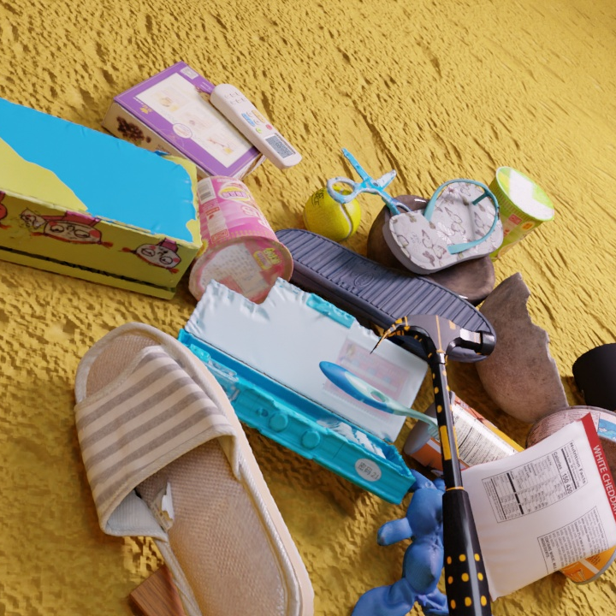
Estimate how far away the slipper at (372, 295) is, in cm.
81.9
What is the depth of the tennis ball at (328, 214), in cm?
89.3
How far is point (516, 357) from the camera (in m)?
0.837
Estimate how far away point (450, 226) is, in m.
0.878
